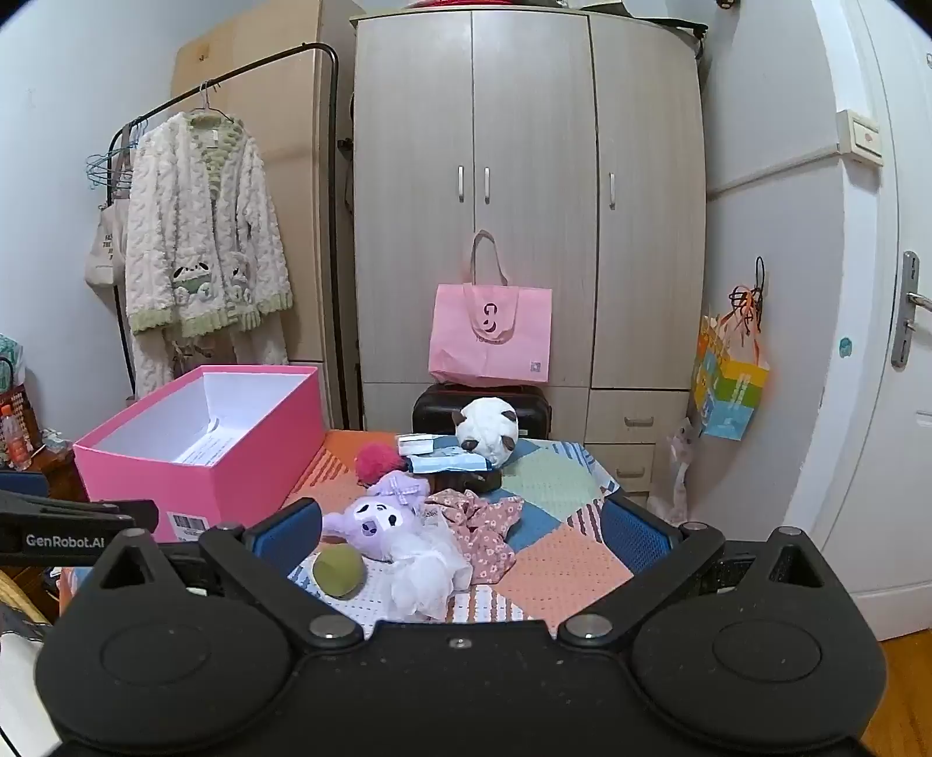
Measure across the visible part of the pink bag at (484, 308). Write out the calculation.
Physical size ~ 30.7 cm
Endpoints: (435, 305), (551, 313)
Size in pixels = sqrt((551 - 435)**2 + (313 - 305)**2) = 116 px
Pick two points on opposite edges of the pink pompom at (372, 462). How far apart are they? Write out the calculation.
Physical size ~ 5.2 cm
Endpoints: (356, 471), (396, 451)
Size in pixels = sqrt((396 - 356)**2 + (471 - 451)**2) = 45 px
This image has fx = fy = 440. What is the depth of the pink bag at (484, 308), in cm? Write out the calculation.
Depth = focal length * physical size / size in pixels = 440 * 30.7 / 116 = 116.4 cm
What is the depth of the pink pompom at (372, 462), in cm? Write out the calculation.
Depth = focal length * physical size / size in pixels = 440 * 5.2 / 45 = 50.8 cm
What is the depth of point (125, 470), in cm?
31.0
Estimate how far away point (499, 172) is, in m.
1.073
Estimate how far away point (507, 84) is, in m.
0.975
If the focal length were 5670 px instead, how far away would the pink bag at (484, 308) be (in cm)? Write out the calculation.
Depth = focal length * physical size / size in pixels = 5670 * 30.7 / 116 = 1500.6 cm
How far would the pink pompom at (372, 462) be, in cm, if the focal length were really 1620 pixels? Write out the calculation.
Depth = focal length * physical size / size in pixels = 1620 * 5.2 / 45 = 187.2 cm
